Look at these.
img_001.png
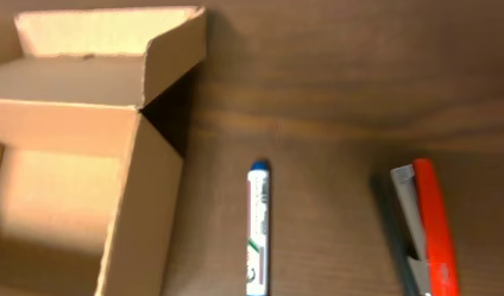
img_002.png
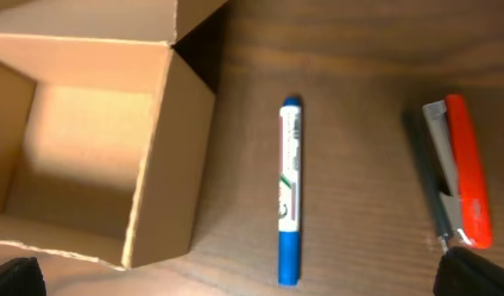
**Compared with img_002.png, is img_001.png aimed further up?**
yes

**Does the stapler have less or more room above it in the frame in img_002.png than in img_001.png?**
less

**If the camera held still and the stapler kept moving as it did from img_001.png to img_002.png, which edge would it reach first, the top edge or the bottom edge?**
the top edge

